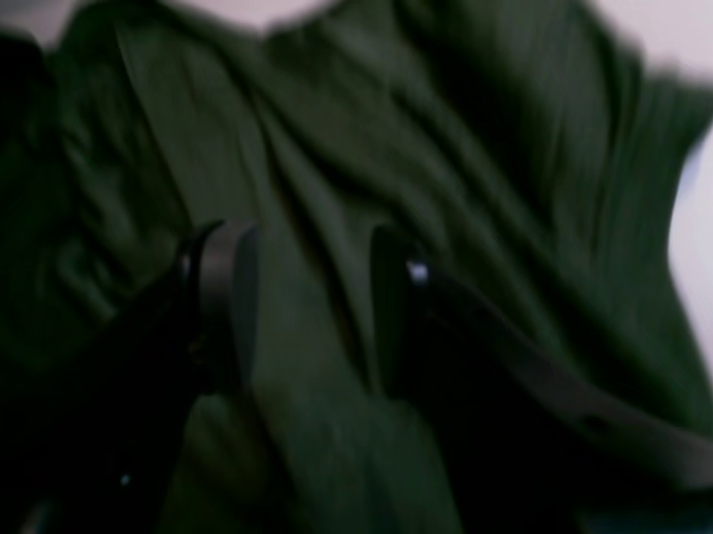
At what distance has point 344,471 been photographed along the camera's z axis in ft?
0.620

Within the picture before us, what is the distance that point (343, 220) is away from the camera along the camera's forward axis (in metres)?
0.242

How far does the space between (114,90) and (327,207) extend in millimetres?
242

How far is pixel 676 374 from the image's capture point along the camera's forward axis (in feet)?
0.615

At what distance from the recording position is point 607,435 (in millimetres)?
53

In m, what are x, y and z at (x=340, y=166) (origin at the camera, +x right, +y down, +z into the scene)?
(-0.011, -0.063, 0.257)

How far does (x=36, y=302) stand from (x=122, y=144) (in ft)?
0.452

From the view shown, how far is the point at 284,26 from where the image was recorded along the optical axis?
1.050 ft

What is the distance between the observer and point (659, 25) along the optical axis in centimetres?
25.1

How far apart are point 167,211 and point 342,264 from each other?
13.9cm

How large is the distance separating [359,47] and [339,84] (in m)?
0.033

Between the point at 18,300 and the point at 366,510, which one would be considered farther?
the point at 18,300

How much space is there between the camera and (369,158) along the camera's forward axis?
25.6cm

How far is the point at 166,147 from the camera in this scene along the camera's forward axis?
0.295 m

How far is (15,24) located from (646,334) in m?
0.654

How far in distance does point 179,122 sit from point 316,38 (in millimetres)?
122

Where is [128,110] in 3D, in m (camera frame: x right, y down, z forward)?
(-0.190, -0.131, 0.320)

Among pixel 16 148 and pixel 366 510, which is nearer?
pixel 366 510

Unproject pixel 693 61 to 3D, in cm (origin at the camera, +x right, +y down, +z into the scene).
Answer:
(18.0, -11.1, 23.8)

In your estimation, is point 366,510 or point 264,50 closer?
point 366,510

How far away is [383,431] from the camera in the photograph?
196 mm
